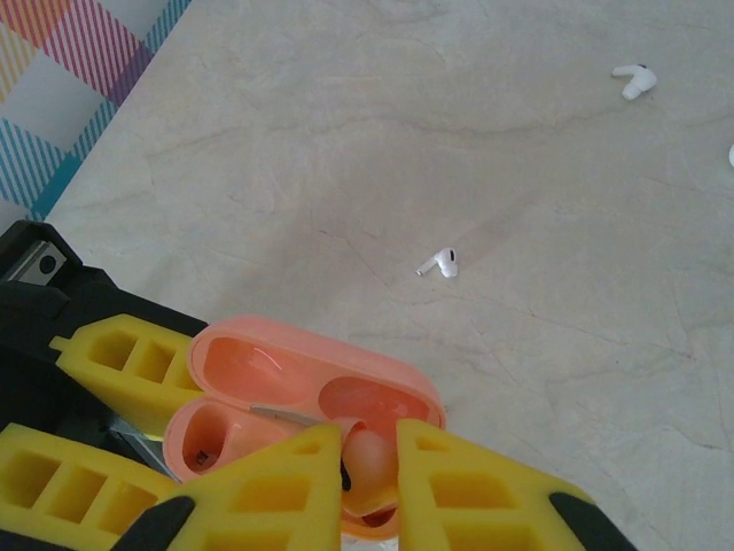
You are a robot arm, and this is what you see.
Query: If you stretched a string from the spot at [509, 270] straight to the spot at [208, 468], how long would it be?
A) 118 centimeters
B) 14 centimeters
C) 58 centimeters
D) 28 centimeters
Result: D) 28 centimeters
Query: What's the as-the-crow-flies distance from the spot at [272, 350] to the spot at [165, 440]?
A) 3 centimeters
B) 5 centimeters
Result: A) 3 centimeters
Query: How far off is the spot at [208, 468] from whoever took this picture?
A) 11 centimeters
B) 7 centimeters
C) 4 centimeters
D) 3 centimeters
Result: A) 11 centimeters
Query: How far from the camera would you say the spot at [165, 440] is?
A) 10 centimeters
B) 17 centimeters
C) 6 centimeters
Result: A) 10 centimeters
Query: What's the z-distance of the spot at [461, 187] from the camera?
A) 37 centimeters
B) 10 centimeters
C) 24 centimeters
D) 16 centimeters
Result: A) 37 centimeters
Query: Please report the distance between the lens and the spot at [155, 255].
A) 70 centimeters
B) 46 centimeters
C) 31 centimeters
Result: B) 46 centimeters
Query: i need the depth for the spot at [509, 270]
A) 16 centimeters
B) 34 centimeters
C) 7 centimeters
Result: B) 34 centimeters
